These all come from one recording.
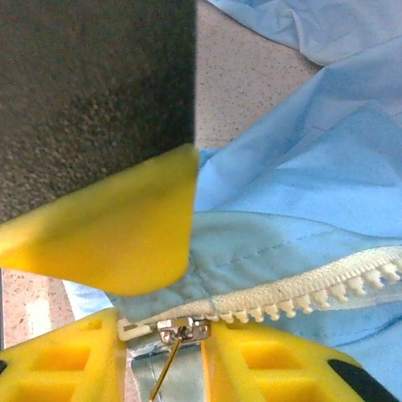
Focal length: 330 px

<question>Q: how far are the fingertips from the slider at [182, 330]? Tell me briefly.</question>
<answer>Estimated at 0.6 inches.</answer>
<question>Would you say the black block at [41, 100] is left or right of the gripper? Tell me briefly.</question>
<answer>That's left.</answer>
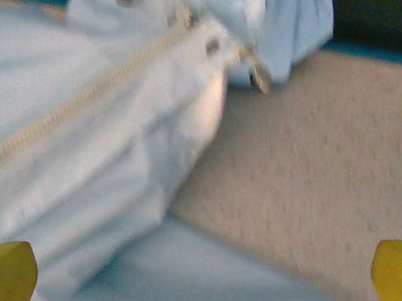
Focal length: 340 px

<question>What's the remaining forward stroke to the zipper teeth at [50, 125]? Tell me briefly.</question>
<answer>I'd say 6.0 inches.</answer>
